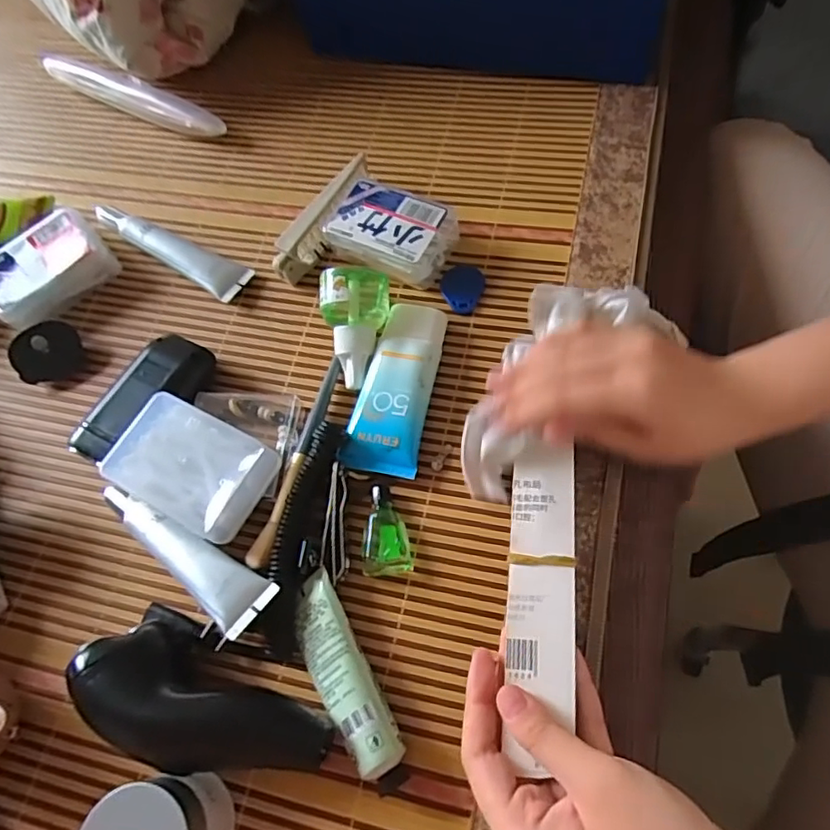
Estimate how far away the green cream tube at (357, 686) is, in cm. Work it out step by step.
Edge pixels: (303, 585), (390, 771)
Physical size ≈ 10.6 cm
Size in the image = √((390 - 303)² + (771 - 585)²) = 205 px
Focal length ≈ 570 px
Depth = focal length × physical size / size in the image = 570 × 10.6 / 205 = 29.5 cm
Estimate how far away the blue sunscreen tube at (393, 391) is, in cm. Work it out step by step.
Edge pixels: (411, 303), (375, 473)
Physical size ≈ 11.2 cm
Size in the image = √((411 - 375)² + (473 - 303)²) = 174 px
Depth = focal length × physical size / size in the image = 570 × 11.2 / 174 = 36.7 cm
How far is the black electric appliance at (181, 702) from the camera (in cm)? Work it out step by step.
Edge pixels: (111, 635), (294, 771)
Physical size ≈ 11.5 cm
Size in the image = √((294 - 111)² + (771 - 635)²) = 228 px
Depth = focal length × physical size / size in the image = 570 × 11.5 / 228 = 28.8 cm
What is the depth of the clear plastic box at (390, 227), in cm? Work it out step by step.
Edge pixels: (338, 205), (450, 253)
Physical size ≈ 8.9 cm
Size in the image = √((450 - 338)² + (253 - 205)²) = 122 px
Depth = focal length × physical size / size in the image = 570 × 8.9 / 122 = 41.6 cm
